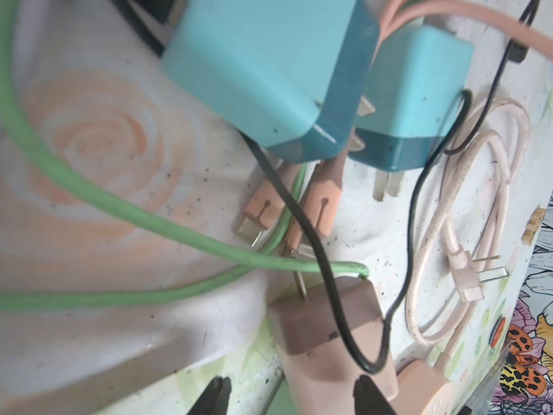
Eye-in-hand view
If the white three-pin plug located at (466, 272) switched sides relative to the gripper, would it end up on the camera's right?
[1] yes
[2] no
Answer: [2] no
In a depth map where nearer surfaces are rendered brighter, which of the white three-pin plug located at (466, 272) or the pink charger plug located at (329, 353) would appear darker?
[1] the pink charger plug
[2] the white three-pin plug
Answer: [2] the white three-pin plug
After mirroring the image top-to-bottom, on which side of the gripper, left or right, would the white three-pin plug located at (466, 272) sit?
[1] right
[2] left
Answer: [1] right
If this photo were converted to a disparity image with closer points shown lighter, which would be lighter, the pink charger plug located at (329, 353) or the white three-pin plug located at (466, 272)?
[1] the pink charger plug
[2] the white three-pin plug
Answer: [1] the pink charger plug
